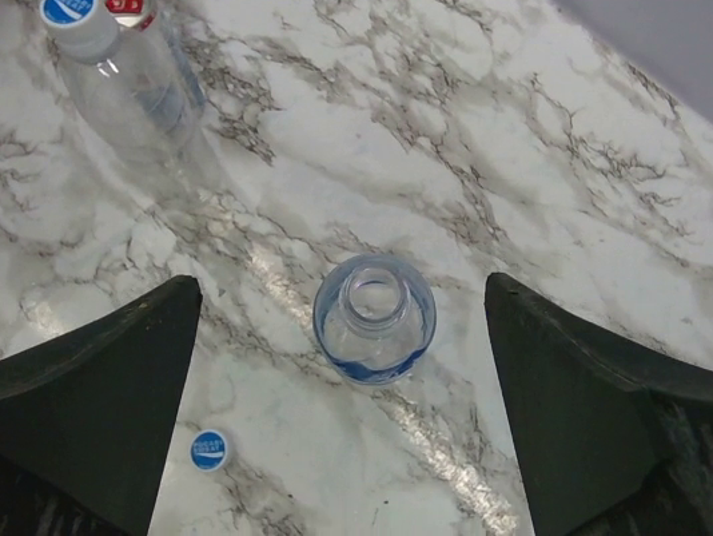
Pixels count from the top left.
(1) Given the label at pixel 68,4 and the blue bottle cap at pixel 211,448, which one is closer to the end-effector's fingertips?
Solution: label
(2) Is the labelled bottle at pixel 124,84 to the left of the parallel jaws? Answer yes or no.
Solution: Yes.
(3) Answer down or up: on screen, which way is the labelled bottle at pixel 124,84 from the blue bottle cap at pixel 211,448?
Solution: up
